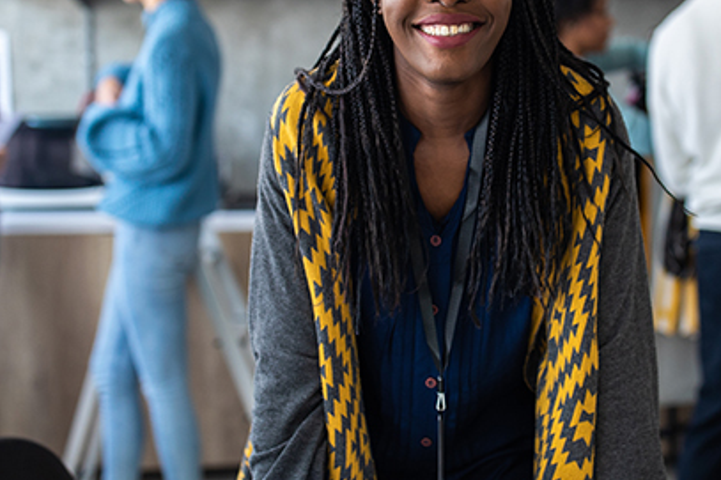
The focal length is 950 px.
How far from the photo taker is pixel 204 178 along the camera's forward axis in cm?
249

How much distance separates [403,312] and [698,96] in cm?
119

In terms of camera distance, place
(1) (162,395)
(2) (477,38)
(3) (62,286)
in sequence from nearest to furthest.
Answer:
(2) (477,38) < (1) (162,395) < (3) (62,286)

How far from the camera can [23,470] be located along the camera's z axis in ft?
4.66

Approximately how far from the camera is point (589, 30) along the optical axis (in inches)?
94.3

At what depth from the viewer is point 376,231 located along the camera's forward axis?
3.63 feet

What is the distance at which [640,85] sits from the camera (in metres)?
2.58

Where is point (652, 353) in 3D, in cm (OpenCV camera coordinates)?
(36, 14, 115)

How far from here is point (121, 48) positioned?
3795 millimetres

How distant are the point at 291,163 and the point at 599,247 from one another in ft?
1.22

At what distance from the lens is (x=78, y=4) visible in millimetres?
3757

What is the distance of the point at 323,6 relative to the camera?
12.3 feet

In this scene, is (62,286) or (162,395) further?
(62,286)

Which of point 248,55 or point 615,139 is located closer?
point 615,139

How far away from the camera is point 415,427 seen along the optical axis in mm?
1174

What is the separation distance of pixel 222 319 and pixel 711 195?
1.44 meters

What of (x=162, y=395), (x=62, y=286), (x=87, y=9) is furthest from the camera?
(x=87, y=9)

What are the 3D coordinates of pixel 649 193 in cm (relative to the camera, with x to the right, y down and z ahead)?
(85, -13, 273)

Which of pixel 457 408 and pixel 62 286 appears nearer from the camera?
pixel 457 408

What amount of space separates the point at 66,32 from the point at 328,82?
9.56 ft

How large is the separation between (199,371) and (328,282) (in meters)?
2.06

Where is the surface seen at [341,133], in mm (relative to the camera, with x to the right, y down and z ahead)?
(-22, -126, 1129)

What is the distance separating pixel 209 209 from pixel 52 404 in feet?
3.30
